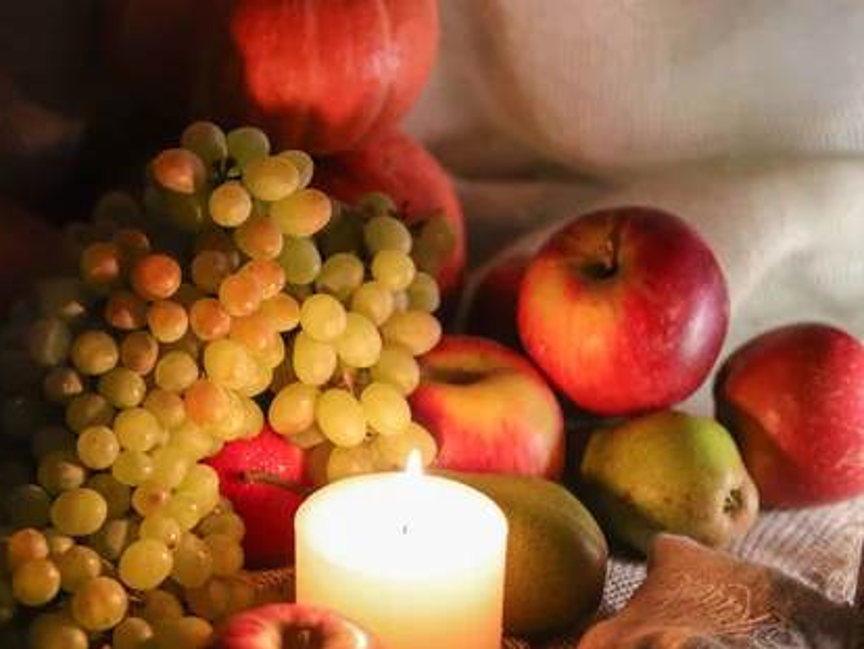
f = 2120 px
Query: How wide does the red apple at column 625, row 309 measure? Reply in plain English.
Result: Approximately 82 millimeters.
Query: For the red apple at column 625, row 309 and the bunch of white grapes, which is farther from the camera? Reply in plain English.
Result: The red apple lies farther out.
Query: What is the true 3D distance from the bunch of white grapes at column 149, row 428 to the lit candle at column 412, row 579? Reply in plain English.
Result: Looks like 101 millimeters.
